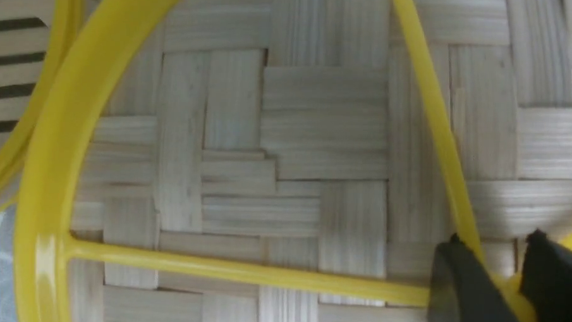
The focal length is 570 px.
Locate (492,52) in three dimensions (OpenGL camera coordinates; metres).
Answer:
(0.048, 0.025, -0.135)

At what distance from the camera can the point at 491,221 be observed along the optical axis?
0.132 m

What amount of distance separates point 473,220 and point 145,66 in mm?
88

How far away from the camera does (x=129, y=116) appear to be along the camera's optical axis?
0.145 m

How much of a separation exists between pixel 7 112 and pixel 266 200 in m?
0.168

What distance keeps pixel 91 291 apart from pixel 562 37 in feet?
0.428

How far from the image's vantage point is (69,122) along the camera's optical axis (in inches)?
5.71

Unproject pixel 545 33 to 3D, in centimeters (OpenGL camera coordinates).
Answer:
(6.1, 3.0, -13.6)

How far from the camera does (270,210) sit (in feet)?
0.451

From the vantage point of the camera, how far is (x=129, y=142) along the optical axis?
14.4cm

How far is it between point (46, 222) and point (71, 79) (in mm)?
37

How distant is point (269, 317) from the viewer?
5.40 inches

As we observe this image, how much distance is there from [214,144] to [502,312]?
7.6 centimetres

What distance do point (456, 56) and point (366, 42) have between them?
2.1 centimetres

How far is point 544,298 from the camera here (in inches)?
4.00

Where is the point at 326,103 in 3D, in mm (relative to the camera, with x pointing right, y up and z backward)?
(10, 14, -138)

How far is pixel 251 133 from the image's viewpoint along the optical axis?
0.138 m

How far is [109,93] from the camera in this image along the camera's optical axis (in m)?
0.148
